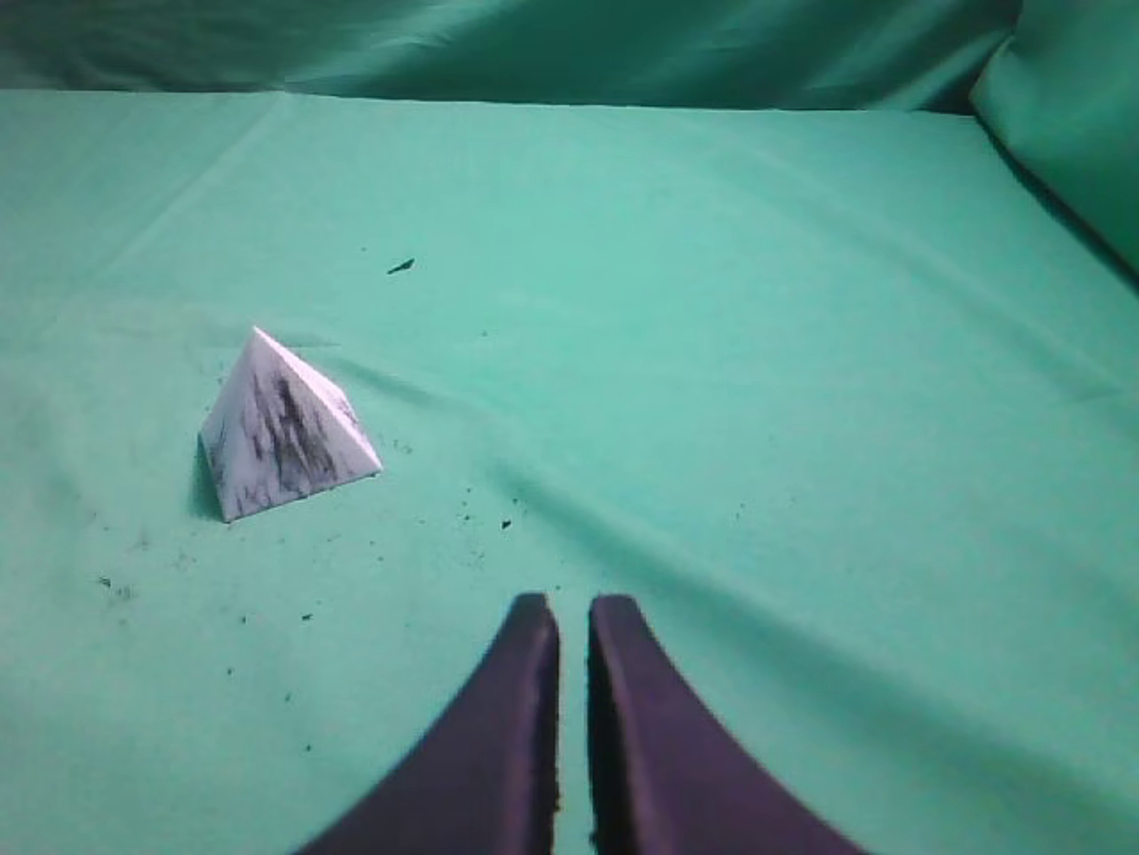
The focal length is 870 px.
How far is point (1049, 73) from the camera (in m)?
0.576
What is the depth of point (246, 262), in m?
0.477
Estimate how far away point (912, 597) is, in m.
0.289
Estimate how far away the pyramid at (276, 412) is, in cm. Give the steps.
Physical size ≈ 6.3 cm
Opposite edges: (251, 334), (303, 495)
Size in the image = √((303 − 251)² + (495 − 334)²) = 169 px
Distance = focal length × physical size / size in the image = 870 × 6.3 / 169 = 32.4 cm
